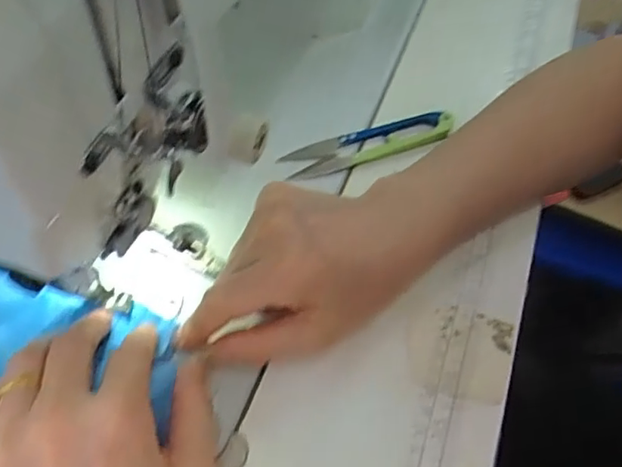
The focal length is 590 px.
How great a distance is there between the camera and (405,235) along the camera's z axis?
0.291 meters

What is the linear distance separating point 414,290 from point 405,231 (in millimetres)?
48

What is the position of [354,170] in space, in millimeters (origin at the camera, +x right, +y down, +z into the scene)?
(28, -40, 375)

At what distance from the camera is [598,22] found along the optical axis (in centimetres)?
81.9

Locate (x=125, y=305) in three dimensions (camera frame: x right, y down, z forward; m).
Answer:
(-0.097, 0.038, 0.311)

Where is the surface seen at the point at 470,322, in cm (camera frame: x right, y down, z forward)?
(8.6, 4.8, 31.5)

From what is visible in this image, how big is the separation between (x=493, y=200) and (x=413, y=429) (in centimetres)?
13.2

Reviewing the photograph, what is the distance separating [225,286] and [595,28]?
773 mm

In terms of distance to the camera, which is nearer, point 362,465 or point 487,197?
point 362,465

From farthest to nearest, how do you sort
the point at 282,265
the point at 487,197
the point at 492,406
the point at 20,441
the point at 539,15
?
the point at 539,15 > the point at 487,197 > the point at 492,406 > the point at 282,265 > the point at 20,441

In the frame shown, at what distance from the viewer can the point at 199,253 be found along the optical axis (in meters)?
0.331

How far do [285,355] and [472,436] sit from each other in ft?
0.322

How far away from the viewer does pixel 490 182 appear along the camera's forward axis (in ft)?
1.051

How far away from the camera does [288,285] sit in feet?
0.863

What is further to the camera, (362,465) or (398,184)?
(398,184)

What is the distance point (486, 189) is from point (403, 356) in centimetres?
10.1

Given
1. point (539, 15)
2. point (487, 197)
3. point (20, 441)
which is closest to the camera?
point (20, 441)

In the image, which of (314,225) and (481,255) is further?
(481,255)

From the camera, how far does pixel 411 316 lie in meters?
0.318

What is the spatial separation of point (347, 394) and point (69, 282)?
152 mm

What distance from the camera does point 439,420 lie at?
28.6 centimetres

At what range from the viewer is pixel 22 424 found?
22.0 centimetres

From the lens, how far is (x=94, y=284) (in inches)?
12.06
